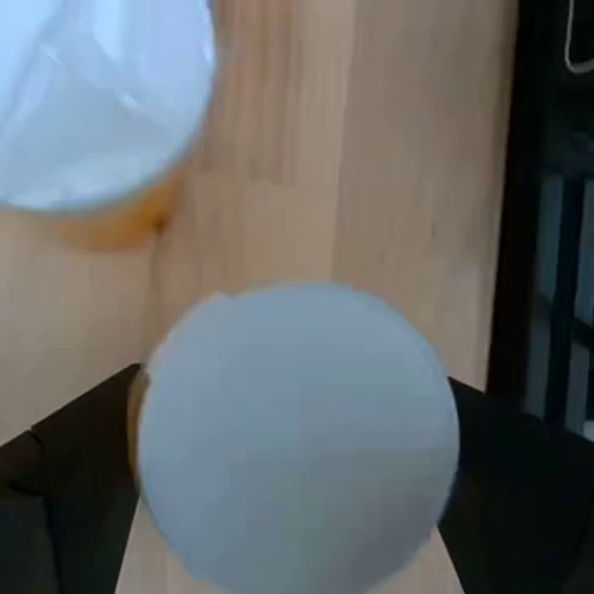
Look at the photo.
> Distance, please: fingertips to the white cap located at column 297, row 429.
3.6cm
